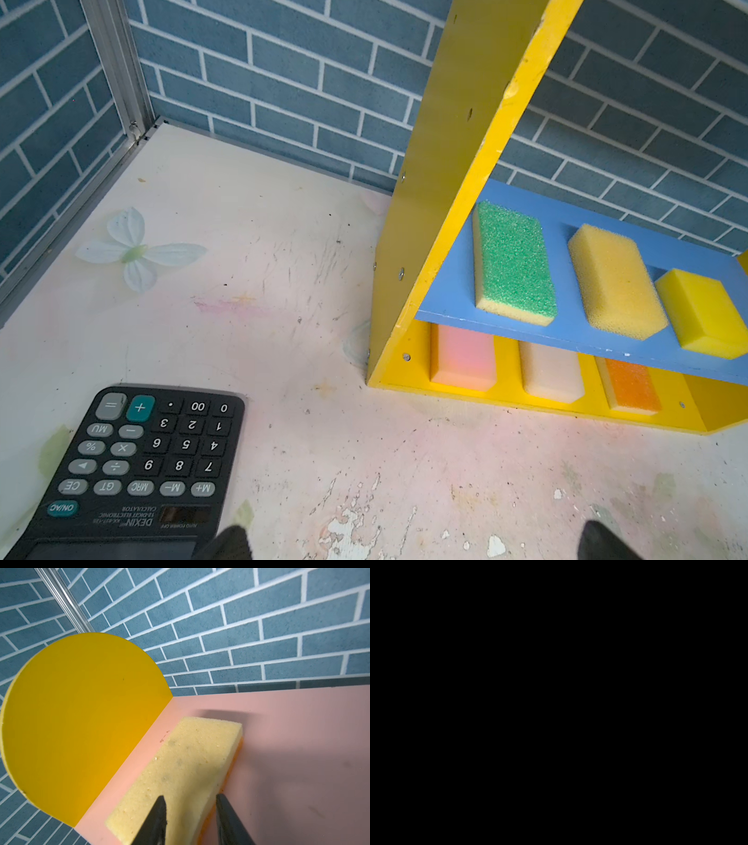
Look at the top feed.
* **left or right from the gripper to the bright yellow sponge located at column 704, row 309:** right
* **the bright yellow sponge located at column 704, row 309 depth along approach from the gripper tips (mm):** 272
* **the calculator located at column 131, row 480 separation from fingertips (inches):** 11.4
